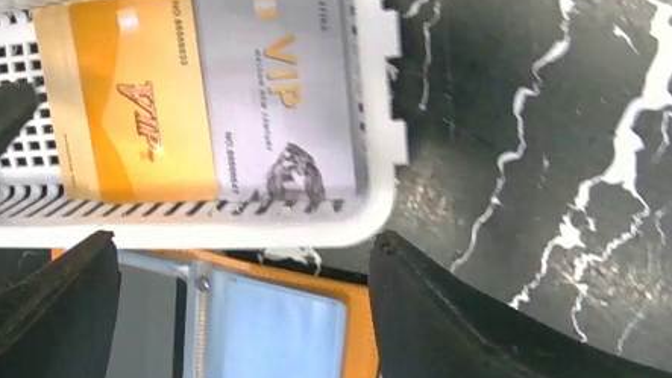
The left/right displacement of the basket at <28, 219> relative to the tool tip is 9.2 cm to the left.
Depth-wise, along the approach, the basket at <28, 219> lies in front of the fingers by 8.0 cm.
